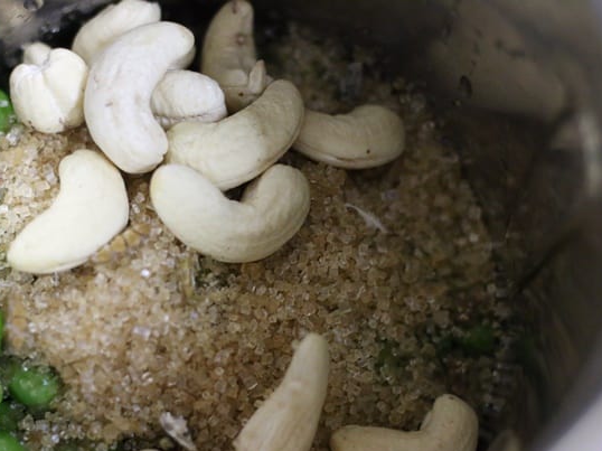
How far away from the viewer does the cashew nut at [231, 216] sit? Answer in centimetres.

20.2

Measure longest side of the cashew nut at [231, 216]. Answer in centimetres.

2.3

